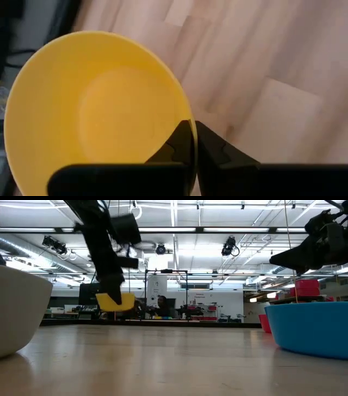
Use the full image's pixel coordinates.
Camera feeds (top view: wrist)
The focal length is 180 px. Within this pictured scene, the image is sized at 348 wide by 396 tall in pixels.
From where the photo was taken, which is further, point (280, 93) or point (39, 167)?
point (280, 93)

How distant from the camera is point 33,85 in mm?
115

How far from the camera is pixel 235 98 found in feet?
0.53

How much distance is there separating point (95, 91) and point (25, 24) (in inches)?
8.91

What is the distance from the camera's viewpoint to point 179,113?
0.394 ft

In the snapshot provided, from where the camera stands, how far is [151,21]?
0.644 ft

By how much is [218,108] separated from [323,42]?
99 millimetres

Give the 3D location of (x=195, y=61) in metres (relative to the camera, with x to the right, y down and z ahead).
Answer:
(0.019, -0.038, 0.176)

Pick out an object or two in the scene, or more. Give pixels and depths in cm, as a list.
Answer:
- yellow bowl (98,109): 13.8 cm

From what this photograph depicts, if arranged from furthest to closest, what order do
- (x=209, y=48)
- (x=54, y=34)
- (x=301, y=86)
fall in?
(x=54, y=34), (x=209, y=48), (x=301, y=86)

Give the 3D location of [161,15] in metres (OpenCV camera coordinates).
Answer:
(-0.015, -0.092, 0.192)

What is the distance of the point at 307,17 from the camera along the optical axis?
0.14 m

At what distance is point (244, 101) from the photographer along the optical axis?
6.22 inches

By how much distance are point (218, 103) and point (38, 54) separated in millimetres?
141

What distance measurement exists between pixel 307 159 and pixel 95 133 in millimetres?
171

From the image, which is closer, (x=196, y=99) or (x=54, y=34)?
(x=196, y=99)

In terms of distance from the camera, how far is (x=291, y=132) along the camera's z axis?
144 mm

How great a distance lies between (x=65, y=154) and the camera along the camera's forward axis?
0.437 feet
